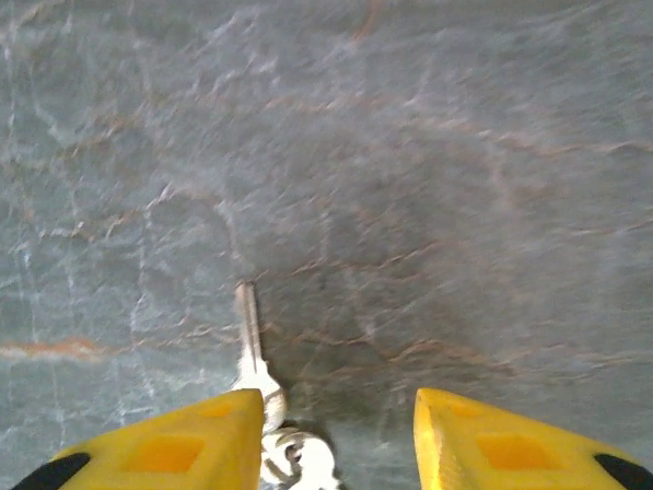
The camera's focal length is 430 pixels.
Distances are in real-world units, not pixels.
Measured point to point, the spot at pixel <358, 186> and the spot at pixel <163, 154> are 5 cm apart.
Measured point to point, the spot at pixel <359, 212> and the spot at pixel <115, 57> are 7 cm apart.
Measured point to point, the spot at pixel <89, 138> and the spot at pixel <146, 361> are 6 cm apart.
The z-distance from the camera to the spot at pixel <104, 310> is 12 cm.
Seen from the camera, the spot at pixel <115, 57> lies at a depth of 11 cm.
